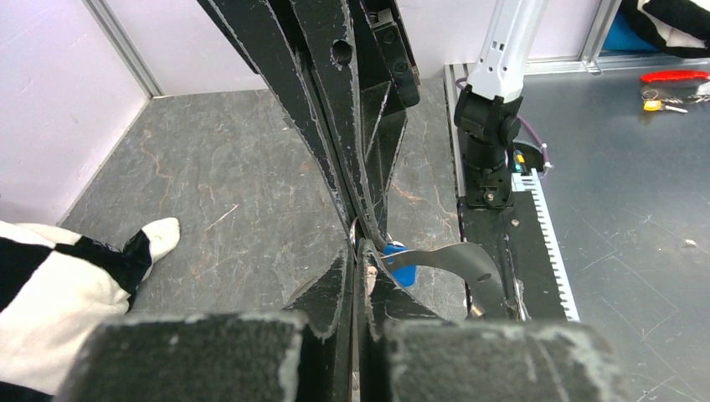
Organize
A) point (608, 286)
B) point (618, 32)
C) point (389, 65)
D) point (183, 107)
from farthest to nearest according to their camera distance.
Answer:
point (183, 107), point (618, 32), point (608, 286), point (389, 65)

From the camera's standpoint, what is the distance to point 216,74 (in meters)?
0.868

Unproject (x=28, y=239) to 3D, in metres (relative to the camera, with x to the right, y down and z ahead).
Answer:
(-0.408, 0.045, 0.439)

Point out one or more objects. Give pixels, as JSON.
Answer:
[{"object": "blue-headed key", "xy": [403, 272]}]

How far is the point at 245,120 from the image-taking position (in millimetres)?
778

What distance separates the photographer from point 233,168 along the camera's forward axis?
68.5 cm

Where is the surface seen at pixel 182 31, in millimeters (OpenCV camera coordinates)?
(-393, -377, 793)

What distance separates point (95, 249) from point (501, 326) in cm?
62.4

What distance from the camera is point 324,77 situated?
0.138 m

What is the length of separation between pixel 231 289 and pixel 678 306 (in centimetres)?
57.8

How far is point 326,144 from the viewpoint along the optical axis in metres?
0.149

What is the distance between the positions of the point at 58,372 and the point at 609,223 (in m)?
0.724

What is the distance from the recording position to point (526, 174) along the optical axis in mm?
590

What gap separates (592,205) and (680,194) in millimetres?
126

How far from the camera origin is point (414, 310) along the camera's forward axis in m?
0.078

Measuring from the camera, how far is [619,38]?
0.726 m

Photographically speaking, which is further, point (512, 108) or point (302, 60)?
point (512, 108)
